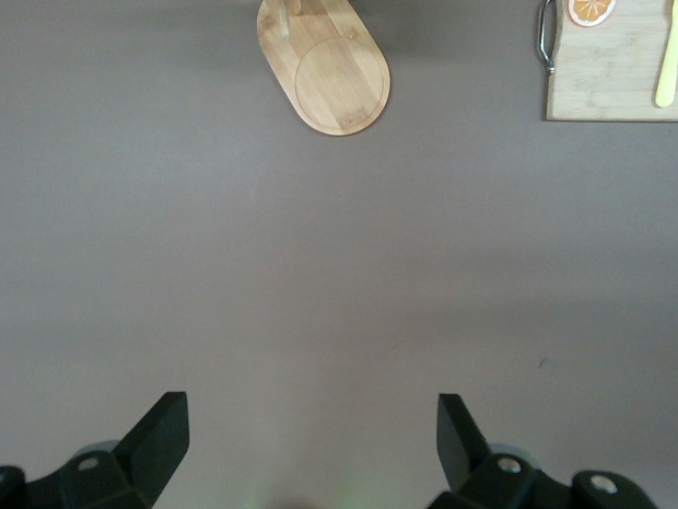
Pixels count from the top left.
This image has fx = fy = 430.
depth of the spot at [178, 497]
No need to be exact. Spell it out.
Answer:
Sixty-eight centimetres.
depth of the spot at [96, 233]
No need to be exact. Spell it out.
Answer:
Sixty-two centimetres.
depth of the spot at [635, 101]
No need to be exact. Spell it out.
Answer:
Fifty-six centimetres.
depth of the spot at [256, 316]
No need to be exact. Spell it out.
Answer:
Sixty-three centimetres.
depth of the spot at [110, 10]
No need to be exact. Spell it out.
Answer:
Fifty-eight centimetres.
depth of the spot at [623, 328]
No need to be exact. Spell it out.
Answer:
Sixty-two centimetres.
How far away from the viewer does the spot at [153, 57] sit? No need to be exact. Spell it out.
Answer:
Fifty-nine centimetres.
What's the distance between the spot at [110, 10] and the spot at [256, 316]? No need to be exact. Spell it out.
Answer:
Forty-seven centimetres.
